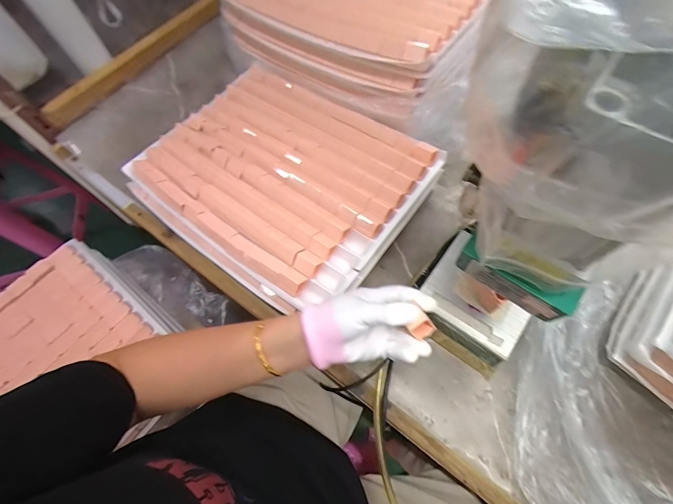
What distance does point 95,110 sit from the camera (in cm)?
69.2

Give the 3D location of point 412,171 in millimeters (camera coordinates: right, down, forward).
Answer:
(109, -116, 478)

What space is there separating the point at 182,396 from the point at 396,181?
0.37m

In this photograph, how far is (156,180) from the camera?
20.26 inches

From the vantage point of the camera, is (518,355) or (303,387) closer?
(518,355)

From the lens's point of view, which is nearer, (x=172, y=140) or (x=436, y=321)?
(x=436, y=321)

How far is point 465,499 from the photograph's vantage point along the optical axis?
45.0cm

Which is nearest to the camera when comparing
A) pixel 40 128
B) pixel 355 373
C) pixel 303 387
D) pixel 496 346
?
pixel 496 346

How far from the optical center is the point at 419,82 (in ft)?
1.53

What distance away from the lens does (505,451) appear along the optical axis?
38.6 centimetres

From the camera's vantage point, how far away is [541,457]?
0.37 m

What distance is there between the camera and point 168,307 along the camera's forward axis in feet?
2.31

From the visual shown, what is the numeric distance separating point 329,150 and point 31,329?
1.886 ft

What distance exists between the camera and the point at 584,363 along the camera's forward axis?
38.6 cm

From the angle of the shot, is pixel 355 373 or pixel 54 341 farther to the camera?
pixel 54 341

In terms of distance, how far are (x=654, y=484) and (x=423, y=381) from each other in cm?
26.0

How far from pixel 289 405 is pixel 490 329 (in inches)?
11.88

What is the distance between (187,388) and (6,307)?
18.80 inches

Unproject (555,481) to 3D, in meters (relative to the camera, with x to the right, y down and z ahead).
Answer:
(0.237, 0.247, 0.361)

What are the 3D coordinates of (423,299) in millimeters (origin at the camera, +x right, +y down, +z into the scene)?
(92, 50, 352)

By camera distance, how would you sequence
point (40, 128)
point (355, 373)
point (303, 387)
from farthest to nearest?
1. point (40, 128)
2. point (303, 387)
3. point (355, 373)

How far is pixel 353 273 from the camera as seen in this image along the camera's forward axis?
428 millimetres

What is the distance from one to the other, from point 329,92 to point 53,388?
1.725 feet
